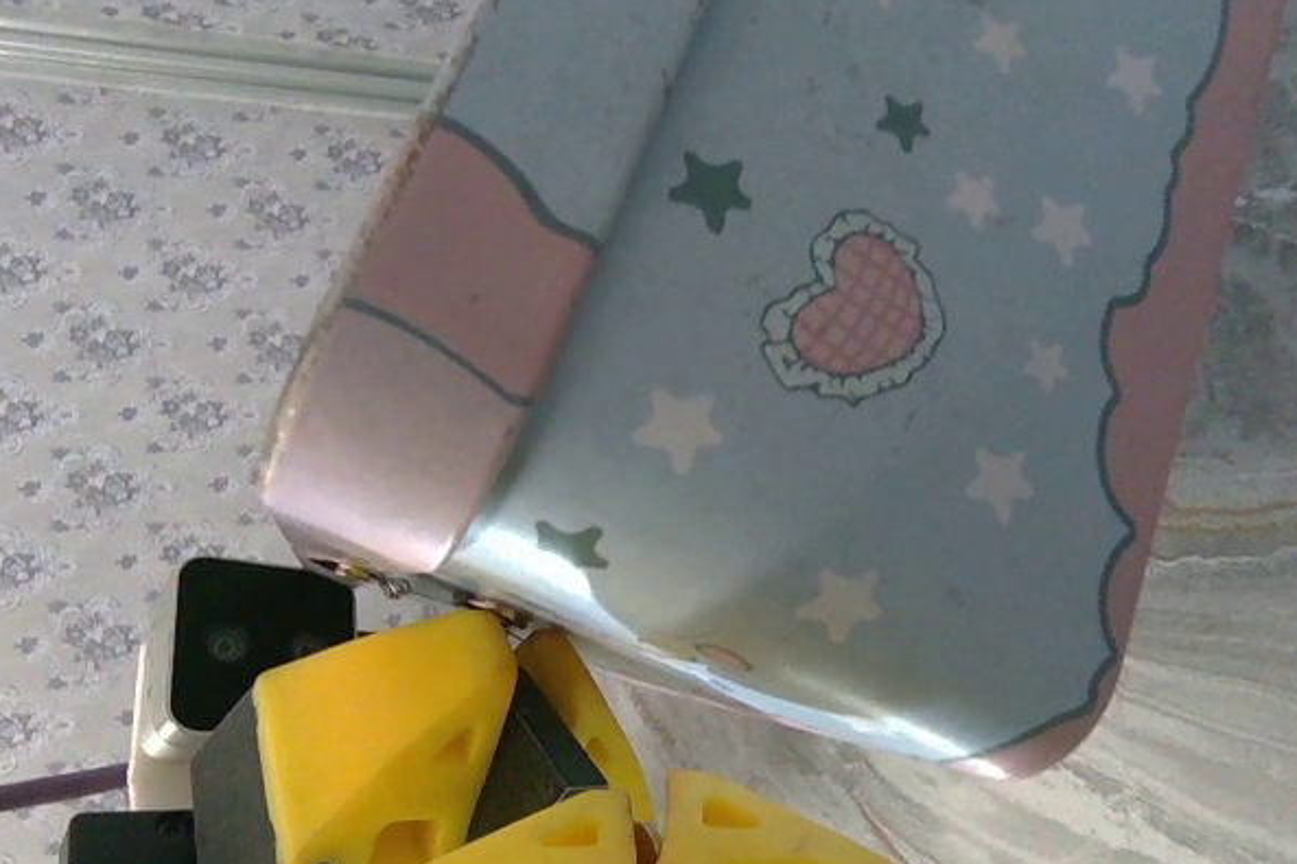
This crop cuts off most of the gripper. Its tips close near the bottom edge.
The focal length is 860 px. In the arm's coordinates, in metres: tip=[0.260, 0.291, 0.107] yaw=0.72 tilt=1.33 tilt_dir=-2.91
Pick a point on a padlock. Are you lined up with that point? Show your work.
Padlock: pixel (499, 746)
Where the gripper would land if it went straight down: (1242, 756)
Offset right in the picture ≈ -0.031 m
Offset up in the picture ≈ 0.003 m
Picture right, in the arm's axes = (cos(yaw), sin(yaw)) = (cos(0.72), sin(0.72)) = (0.752, 0.659)
Picture up, in the arm's axes = (-sin(yaw), cos(yaw)) = (-0.659, 0.752)
Move = offset right × picture right + offset up × picture up = -0.031 × (0.752, 0.659) + 0.003 × (-0.659, 0.752) = (-0.025, -0.018) m
Goal = tip + move = (0.260, 0.291) + (-0.025, -0.018) = (0.235, 0.273) m
Distance to move = √((-0.025)² + (-0.018)²) = 0.031 m
Lined up (within 0.02 m)? 0.031 ≥ 0.02, so no
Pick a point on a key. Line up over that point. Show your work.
Key: pixel (641, 847)
Where the gripper would land if it went straight down: (1242, 756)
Offset right in the picture ≈ 0.017 m, ignoring height (the point only appears left of the landing spot because of the viewpoint)
Offset up in the picture ≈ 0.005 m, ignoring height (the point only appears below the landing spot because of the viewpoint)
Picture right, in the arm's axes = (cos(yaw), sin(yaw)) = (cos(0.72), sin(0.72)) = (0.752, 0.659)
Picture up, in the arm's axes = (-sin(yaw), cos(yaw)) = (-0.659, 0.752)
Move = offset right × picture right + offset up × picture up = 0.017 × (0.752, 0.659) + 0.005 × (-0.659, 0.752) = (0.009, 0.015) m
Goal = tip + move = (0.260, 0.291) + (0.009, 0.015) = (0.269, 0.306) m
Distance to move = √(0.009² + 0.015²) = 0.017 m
Lined up to begin with (within 0.02 m)? 0.017 < 0.02, so yes
